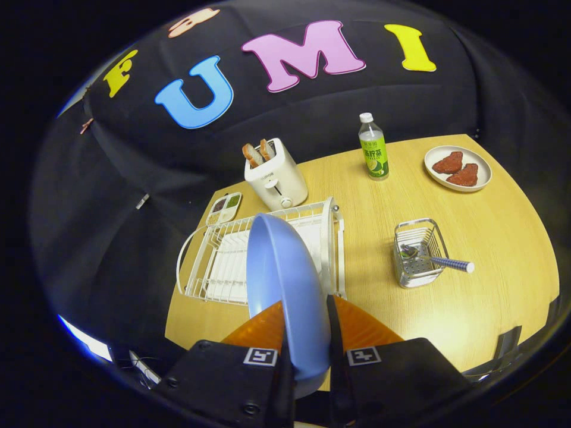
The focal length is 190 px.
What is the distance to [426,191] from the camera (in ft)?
1.24

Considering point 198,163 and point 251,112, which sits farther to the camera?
point 198,163

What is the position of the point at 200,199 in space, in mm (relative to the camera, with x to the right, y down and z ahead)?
(-472, -94, 1000)

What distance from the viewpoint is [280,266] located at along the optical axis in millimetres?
103

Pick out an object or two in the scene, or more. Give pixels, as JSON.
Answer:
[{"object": "white wire dish rack", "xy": [231, 266]}, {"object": "wire basket", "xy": [418, 254]}]

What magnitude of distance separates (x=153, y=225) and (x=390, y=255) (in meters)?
1.06

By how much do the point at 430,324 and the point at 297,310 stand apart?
28.6cm

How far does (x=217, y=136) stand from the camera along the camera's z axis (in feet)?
2.29

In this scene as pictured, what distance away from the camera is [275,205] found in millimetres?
537

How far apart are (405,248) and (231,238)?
0.47 metres

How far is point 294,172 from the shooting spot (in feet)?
1.61

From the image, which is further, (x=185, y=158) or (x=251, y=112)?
(x=185, y=158)

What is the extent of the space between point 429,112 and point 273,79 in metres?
0.60

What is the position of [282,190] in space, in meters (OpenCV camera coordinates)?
(-0.009, -0.069, 0.497)

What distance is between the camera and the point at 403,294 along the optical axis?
26.0cm

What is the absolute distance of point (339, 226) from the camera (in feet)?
1.40

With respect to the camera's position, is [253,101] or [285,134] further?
[285,134]

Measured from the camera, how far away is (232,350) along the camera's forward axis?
0.210ft
